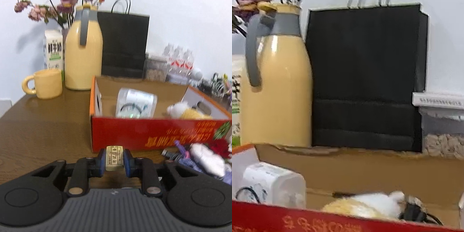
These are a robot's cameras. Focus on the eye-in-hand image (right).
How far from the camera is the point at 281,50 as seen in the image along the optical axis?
58.2 centimetres

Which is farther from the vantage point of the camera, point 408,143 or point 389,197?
point 408,143

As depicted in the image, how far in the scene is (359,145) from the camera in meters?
0.66

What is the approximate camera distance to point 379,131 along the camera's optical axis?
64.3 cm

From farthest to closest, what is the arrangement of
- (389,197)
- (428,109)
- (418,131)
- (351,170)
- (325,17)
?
(325,17)
(418,131)
(428,109)
(351,170)
(389,197)

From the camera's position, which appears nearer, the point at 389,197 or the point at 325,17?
the point at 389,197

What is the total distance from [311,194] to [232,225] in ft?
0.74

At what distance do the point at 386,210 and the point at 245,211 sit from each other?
12.5cm

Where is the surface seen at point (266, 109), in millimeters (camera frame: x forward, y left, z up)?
(574, 142, 17)

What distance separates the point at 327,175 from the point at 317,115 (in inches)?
10.06

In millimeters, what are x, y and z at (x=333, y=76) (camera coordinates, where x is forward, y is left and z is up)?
(689, 32, 83)

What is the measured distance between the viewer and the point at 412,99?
615mm

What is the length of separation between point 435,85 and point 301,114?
0.30 m

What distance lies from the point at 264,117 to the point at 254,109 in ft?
0.08

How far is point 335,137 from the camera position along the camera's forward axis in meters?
0.68

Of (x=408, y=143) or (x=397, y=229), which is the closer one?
(x=397, y=229)

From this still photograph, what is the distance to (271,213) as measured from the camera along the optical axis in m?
0.23

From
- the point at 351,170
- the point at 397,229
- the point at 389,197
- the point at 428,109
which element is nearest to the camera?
the point at 397,229

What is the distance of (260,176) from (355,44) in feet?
1.32

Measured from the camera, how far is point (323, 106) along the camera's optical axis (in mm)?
694

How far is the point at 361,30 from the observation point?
2.168 feet

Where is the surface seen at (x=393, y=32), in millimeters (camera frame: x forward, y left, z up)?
(628, -81, 166)

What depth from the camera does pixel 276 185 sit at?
1.062 feet
